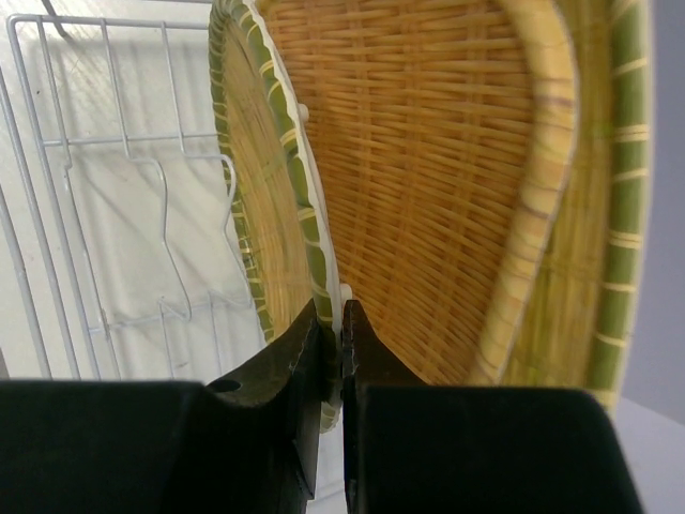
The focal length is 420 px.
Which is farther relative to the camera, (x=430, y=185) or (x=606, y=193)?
(x=430, y=185)

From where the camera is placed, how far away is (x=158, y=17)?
25.1 centimetres

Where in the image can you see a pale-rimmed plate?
(287, 182)

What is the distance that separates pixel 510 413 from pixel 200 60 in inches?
11.44

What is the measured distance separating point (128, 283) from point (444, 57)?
0.23 metres

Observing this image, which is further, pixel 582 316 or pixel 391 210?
pixel 391 210

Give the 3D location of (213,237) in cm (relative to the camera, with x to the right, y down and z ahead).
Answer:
(-9.5, -1.2, 28.9)

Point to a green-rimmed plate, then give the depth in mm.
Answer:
(257, 194), 209 mm

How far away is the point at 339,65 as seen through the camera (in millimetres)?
185

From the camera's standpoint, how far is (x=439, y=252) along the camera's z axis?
6.49 inches

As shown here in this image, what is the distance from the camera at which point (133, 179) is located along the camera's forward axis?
0.26 metres

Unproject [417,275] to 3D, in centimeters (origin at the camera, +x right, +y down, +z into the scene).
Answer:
(2.8, 0.9, 17.9)

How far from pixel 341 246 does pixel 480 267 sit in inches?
3.67

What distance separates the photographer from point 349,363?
0.09 metres

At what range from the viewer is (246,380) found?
0.08 m

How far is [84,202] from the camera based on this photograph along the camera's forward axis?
0.25 m

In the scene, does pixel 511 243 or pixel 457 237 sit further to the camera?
pixel 457 237

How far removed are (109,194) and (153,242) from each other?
3.9cm

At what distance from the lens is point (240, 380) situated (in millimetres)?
76
